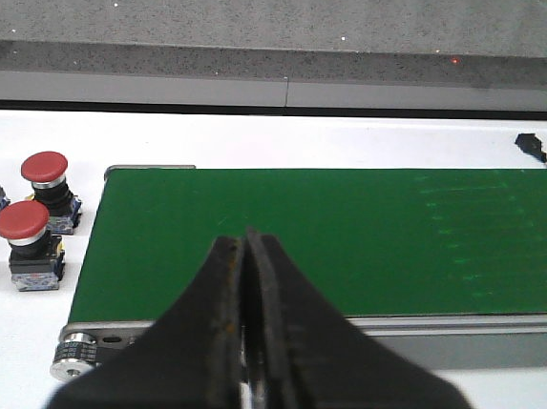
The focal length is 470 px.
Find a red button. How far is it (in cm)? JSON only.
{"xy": [45, 166], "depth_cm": 40.4}
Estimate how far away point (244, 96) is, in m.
0.594
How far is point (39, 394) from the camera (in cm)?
33.0
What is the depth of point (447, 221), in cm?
37.8
